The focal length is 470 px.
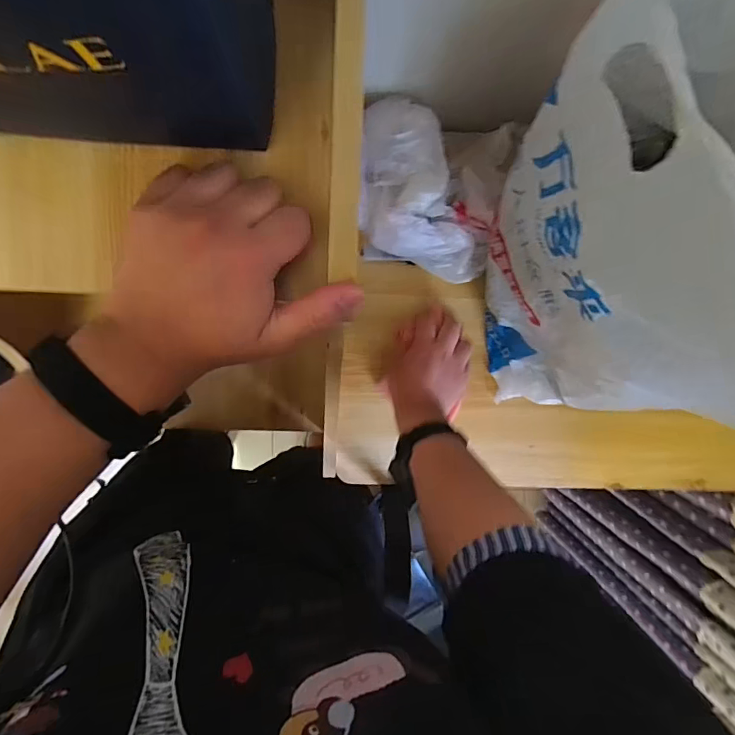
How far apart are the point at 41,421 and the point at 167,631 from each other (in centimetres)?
12.8

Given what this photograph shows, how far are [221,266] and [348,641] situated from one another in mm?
229

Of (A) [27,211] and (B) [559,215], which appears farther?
(B) [559,215]

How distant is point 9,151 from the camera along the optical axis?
0.933 ft

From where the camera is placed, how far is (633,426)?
77.4 centimetres

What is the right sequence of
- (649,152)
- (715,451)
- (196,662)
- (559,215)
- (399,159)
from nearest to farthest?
1. (196,662)
2. (649,152)
3. (559,215)
4. (399,159)
5. (715,451)

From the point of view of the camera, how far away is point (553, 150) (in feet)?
1.245

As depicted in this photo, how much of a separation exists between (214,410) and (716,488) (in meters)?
0.793

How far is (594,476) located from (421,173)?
61.1 cm

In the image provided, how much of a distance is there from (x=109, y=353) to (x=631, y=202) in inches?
12.84

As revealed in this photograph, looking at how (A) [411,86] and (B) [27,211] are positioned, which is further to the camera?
(A) [411,86]

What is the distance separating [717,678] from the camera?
0.822 metres

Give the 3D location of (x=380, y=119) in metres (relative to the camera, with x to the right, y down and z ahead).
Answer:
(0.015, -0.274, 0.525)

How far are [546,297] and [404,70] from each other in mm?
298

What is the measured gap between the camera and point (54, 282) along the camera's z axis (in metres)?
0.295

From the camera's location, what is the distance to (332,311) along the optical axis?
261 mm

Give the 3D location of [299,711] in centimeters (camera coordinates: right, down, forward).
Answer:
(-3.3, 16.8, 22.9)

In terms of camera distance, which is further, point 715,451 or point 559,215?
point 715,451

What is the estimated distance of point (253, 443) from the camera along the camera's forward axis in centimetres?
139.9

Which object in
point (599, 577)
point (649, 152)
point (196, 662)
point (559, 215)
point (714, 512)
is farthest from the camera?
point (599, 577)

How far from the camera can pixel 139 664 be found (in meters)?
0.228

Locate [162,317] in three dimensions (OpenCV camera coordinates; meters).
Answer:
(-0.114, -0.028, 0.260)

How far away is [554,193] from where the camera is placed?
388mm
